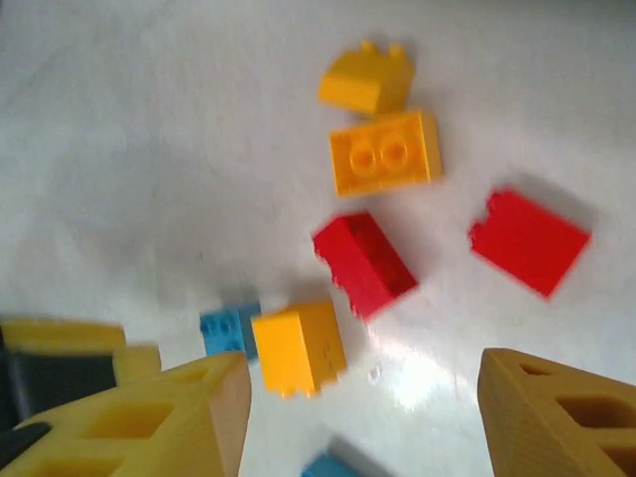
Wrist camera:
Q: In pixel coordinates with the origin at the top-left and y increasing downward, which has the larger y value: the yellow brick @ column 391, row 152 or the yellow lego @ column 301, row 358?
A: The yellow lego.
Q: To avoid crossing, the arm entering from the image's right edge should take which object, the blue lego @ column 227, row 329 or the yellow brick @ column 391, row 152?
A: The yellow brick.
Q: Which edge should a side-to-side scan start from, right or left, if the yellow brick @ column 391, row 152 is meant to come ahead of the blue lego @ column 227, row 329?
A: Right.
